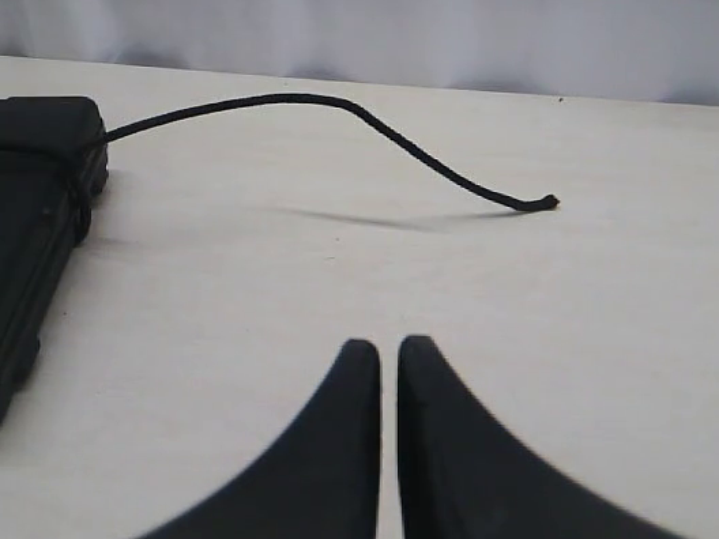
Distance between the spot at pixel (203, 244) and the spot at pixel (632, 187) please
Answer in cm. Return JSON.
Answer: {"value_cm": 34.5}
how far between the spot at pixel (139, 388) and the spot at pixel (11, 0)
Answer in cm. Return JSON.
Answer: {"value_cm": 53.2}
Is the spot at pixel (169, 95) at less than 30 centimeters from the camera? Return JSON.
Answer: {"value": false}
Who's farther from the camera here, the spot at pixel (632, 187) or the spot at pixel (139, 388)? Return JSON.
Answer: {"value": "spot at pixel (632, 187)"}
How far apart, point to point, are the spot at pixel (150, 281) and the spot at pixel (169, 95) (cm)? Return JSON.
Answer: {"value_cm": 29.5}
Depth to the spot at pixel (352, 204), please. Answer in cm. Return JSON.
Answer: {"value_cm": 50.9}
